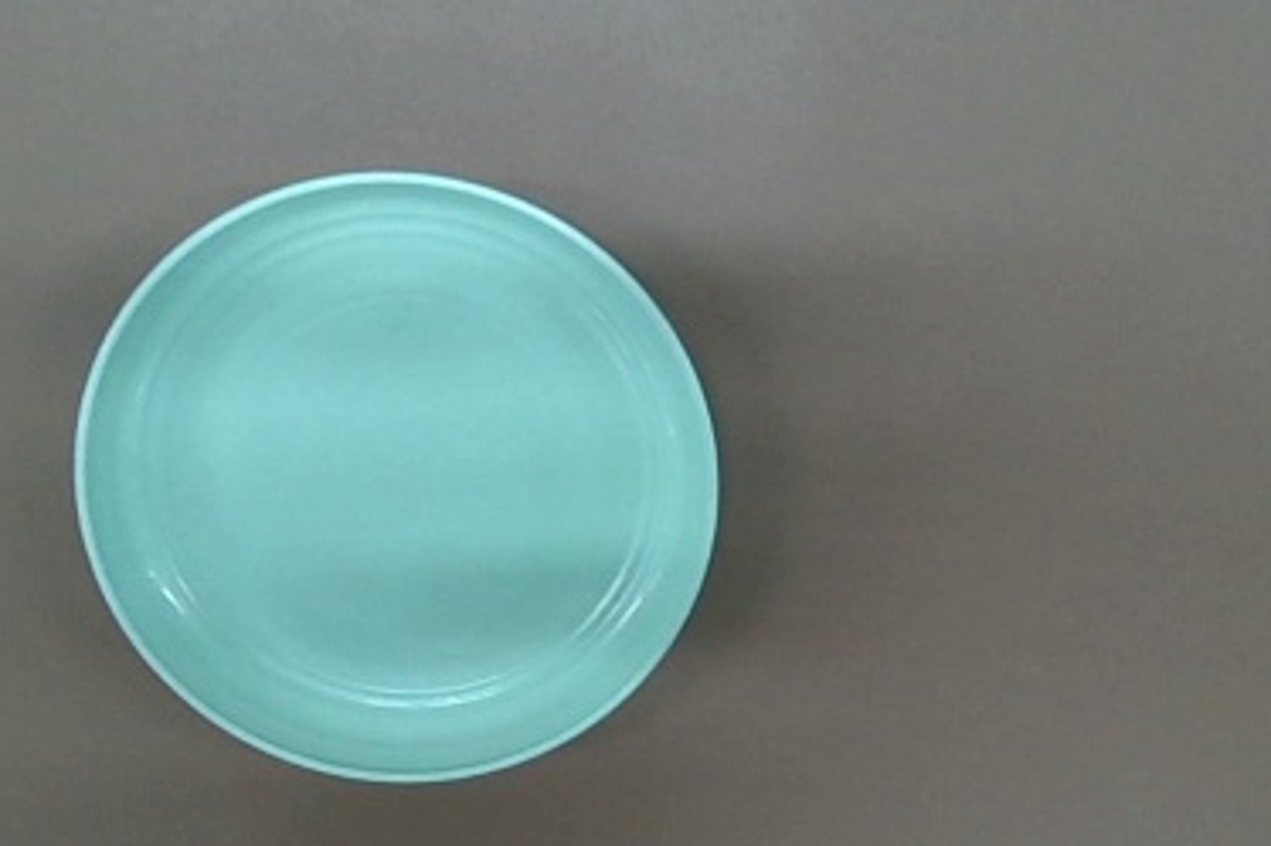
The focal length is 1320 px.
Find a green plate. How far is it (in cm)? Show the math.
Position in the image: (399, 456)
Edge pixels: (76, 477), (715, 477)
Size in pixels = 715 - 76 = 639 px
Actual size ≈ 19.6 cm
Depth = focal length · actual size / size in pixels = 1320 · 19.6 / 639 = 40.5 cm
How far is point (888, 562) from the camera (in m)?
0.447
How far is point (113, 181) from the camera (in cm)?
40.1
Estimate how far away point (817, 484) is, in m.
0.438
